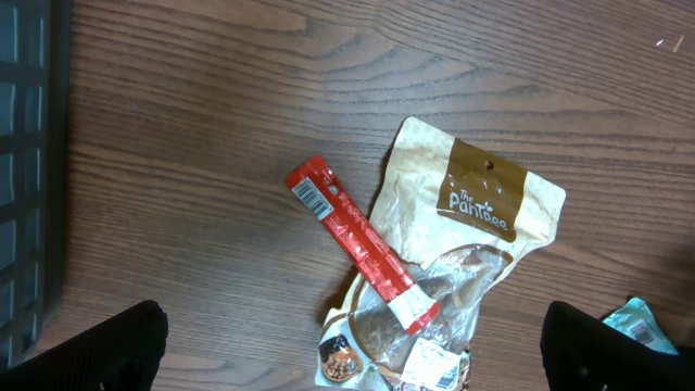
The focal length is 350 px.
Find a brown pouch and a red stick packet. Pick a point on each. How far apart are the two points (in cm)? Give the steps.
Brown pouch: pixel (478, 218), depth: about 26.9 cm
Red stick packet: pixel (358, 244), depth: about 27.3 cm
Gap across the image: about 9.3 cm
Depth gap = 27.3 - 26.9 = 0.4 cm
Total distance = sqrt(gap across the image^2 + depth gap^2) = sqrt(9.3^2 + 0.4^2) = 9.3 cm
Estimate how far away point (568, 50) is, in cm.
27.4
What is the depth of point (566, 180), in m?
0.30
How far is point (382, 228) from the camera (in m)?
0.28
